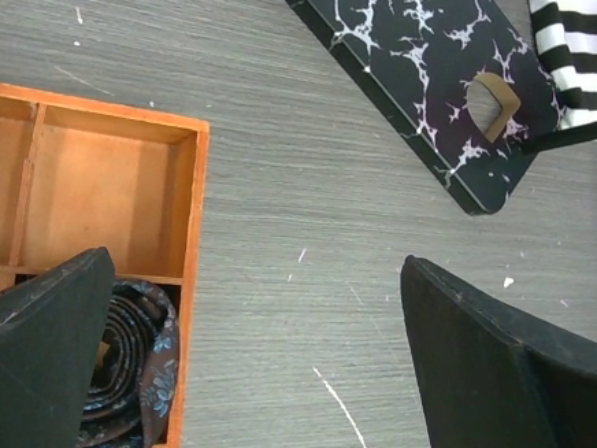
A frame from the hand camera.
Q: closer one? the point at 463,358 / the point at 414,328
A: the point at 463,358
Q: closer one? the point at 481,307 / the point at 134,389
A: the point at 481,307
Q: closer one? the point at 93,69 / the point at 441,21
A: the point at 93,69
